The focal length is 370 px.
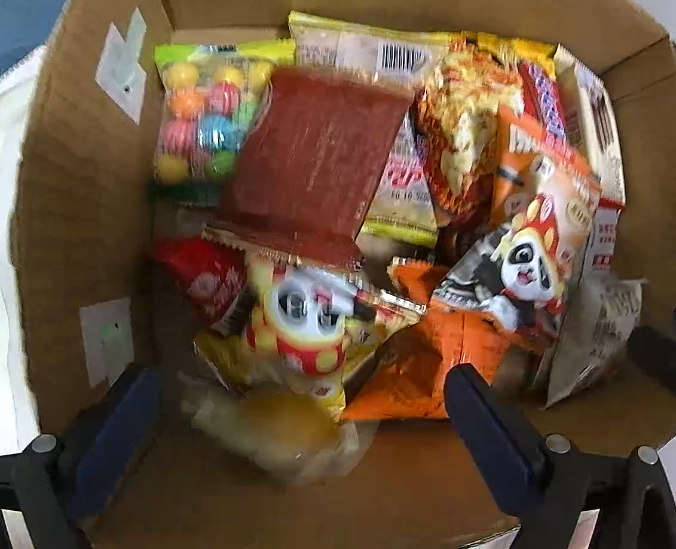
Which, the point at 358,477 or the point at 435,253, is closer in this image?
the point at 358,477

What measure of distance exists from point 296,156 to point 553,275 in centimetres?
12.7

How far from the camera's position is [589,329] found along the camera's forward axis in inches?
6.72

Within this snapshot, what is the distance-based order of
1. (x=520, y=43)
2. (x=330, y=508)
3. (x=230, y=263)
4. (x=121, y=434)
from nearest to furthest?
1. (x=121, y=434)
2. (x=330, y=508)
3. (x=230, y=263)
4. (x=520, y=43)

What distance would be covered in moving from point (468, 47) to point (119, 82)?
0.181 metres

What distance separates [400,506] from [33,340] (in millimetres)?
132

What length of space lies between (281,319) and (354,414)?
6.9 centimetres

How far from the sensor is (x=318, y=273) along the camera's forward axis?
13.4 centimetres

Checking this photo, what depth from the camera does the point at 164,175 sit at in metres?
0.151

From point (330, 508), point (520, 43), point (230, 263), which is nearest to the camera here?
point (330, 508)

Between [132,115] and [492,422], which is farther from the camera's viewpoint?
[132,115]

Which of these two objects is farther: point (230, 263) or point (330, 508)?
point (230, 263)

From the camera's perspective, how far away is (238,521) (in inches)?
4.05

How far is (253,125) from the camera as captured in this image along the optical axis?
13.9 cm

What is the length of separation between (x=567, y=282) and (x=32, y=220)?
0.715ft

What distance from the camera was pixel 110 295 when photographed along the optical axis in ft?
0.401

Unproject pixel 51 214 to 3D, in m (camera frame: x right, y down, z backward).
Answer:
(-0.084, -0.017, -0.084)

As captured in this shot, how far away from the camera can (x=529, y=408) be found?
18.9 centimetres

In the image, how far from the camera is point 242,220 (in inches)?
5.41

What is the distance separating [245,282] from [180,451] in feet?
0.285

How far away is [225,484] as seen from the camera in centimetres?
12.4

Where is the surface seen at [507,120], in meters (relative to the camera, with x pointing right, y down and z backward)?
(0.082, -0.070, -0.149)

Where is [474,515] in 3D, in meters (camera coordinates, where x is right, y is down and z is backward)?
(0.051, 0.086, -0.105)
